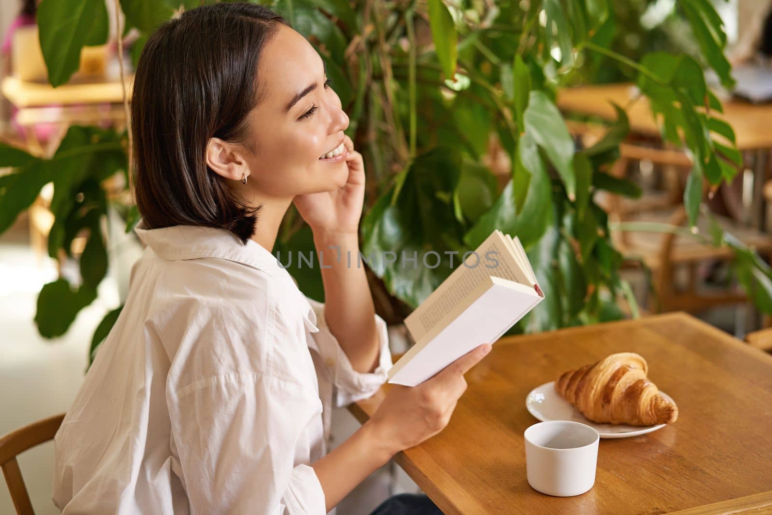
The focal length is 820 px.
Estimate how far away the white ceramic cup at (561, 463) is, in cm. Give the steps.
Edge pixels: (561, 420), (561, 497)
Real size ≈ 8.6 cm
Size in the image = 497 − 420 = 77 px
Depth = focal length × real size / size in the image = 820 × 8.6 / 77 = 91.6 cm
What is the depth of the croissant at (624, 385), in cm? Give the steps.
Edge pixels: (559, 395), (668, 395)
Real size ≈ 14.3 cm
Size in the image = 668 − 559 = 109 px
Depth = focal length × real size / size in the image = 820 × 14.3 / 109 = 107.6 cm
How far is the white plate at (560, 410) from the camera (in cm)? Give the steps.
Edge pixels: (529, 392), (643, 434)
Real size ≈ 16.7 cm
Size in the image = √((643 − 529)² + (434 − 392)²) = 121 px
Depth = focal length × real size / size in the image = 820 × 16.7 / 121 = 113.2 cm
